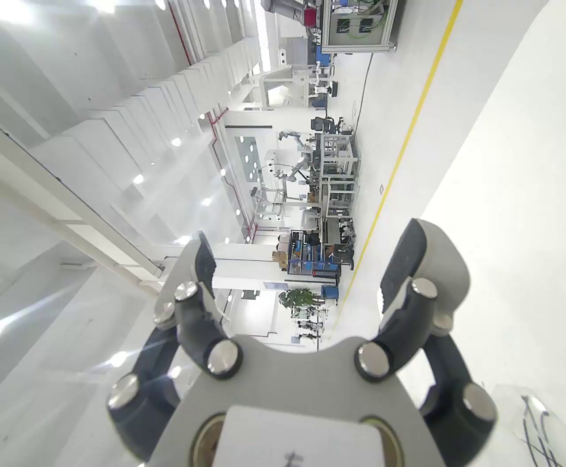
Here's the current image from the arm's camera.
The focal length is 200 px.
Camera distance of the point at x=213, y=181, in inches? 209.7 inches
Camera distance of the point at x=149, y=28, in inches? 125.0 inches
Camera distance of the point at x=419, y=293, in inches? 2.9 inches
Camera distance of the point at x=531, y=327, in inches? 11.8 inches
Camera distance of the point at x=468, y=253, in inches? 17.0 inches
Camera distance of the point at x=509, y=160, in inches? 13.2 inches
